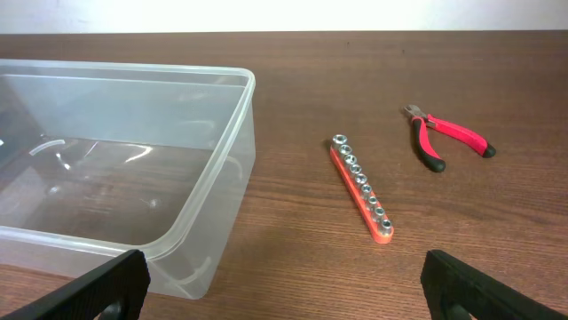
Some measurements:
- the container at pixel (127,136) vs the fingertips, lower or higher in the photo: Higher.
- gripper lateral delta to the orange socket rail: 3.3in right.
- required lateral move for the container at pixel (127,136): Left.
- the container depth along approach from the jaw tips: 10.3in.
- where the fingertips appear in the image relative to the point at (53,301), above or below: Above.
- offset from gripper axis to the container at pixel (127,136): 7.6in left, 2.0in down.
